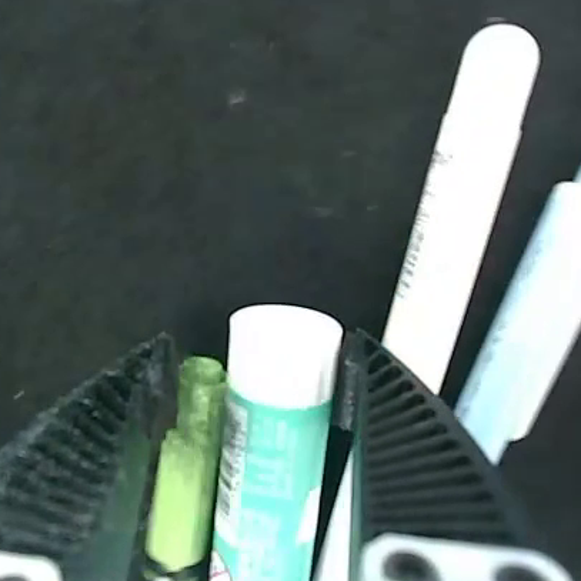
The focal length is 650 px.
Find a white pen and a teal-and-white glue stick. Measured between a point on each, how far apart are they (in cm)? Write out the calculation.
White pen: pixel (467, 180), depth ~ 11.5 cm
Teal-and-white glue stick: pixel (266, 466), depth ~ 11.4 cm
Difference in the image plane ~ 6.2 cm
Depth difference = 11.5 - 11.4 = 0.1 cm
Distance = sqrt(difference in the image plane**2 + depth difference**2) = sqrt(6.2**2 + 0.1**2) = 6.2 cm
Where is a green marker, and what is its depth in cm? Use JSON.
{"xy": [184, 471], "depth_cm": 12.3}
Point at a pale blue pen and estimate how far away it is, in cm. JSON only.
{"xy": [546, 309], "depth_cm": 11.7}
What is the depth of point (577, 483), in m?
0.136
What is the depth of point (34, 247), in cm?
12.6
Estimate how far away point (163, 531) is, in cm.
13.0
